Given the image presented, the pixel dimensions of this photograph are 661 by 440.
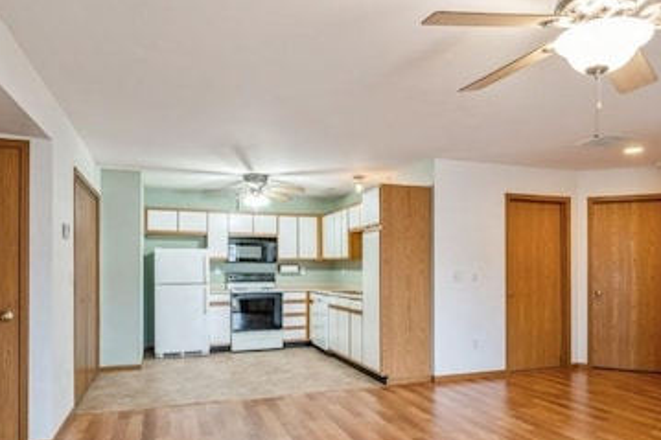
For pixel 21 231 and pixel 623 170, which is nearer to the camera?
pixel 21 231

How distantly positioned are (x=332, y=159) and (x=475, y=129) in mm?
1611

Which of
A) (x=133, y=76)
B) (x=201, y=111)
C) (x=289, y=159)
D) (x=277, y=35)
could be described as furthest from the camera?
(x=289, y=159)

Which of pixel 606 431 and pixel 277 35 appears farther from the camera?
pixel 606 431

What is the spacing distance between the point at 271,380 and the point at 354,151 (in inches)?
99.9

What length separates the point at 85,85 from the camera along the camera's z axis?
119 inches

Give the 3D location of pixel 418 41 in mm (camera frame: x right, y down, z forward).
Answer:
(444, -878, 2390)

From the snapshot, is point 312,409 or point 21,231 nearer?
point 21,231

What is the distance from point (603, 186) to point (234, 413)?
484cm

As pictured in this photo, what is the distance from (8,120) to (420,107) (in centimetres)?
260

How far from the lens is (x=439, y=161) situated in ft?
16.5

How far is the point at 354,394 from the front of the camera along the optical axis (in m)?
4.27

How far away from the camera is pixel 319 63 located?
2.67 m

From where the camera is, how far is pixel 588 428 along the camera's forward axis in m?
3.31

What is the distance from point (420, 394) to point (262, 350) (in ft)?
9.39

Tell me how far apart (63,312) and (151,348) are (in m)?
3.24

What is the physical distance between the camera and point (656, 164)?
17.1 ft

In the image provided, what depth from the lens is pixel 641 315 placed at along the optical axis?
17.0ft

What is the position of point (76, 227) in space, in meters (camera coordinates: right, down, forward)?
(-2.21, 0.08, 4.09)

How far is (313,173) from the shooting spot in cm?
578

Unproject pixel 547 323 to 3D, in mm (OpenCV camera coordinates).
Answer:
(2606, 1253, 5425)

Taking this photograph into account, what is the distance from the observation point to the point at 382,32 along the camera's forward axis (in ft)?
7.58

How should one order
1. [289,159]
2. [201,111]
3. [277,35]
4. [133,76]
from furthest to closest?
[289,159], [201,111], [133,76], [277,35]
